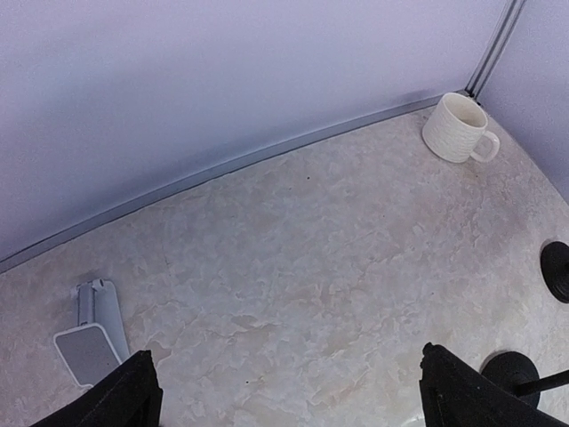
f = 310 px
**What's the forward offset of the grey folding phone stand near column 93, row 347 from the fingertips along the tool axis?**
Measured along the approach axis, the fingertips are short of the grey folding phone stand near column 93, row 347 by 0.110 metres.

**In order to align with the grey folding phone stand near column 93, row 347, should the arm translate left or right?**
Relative to my fingers, the grey folding phone stand near column 93, row 347 is on my left.

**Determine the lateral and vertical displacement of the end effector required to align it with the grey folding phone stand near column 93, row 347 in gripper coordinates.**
The in-plane displacement from the gripper axis to the grey folding phone stand near column 93, row 347 amounts to 0.193 metres left and 0.146 metres down.

